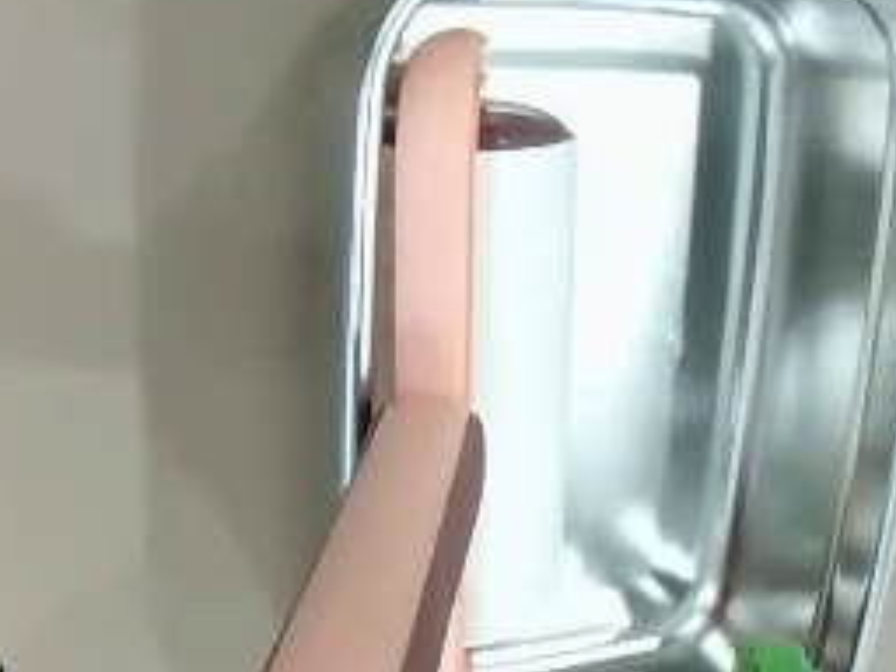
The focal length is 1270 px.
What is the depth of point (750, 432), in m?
0.301
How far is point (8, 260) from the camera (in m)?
0.246
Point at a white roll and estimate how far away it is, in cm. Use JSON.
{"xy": [530, 155], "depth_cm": 21.8}
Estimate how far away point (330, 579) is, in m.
0.169
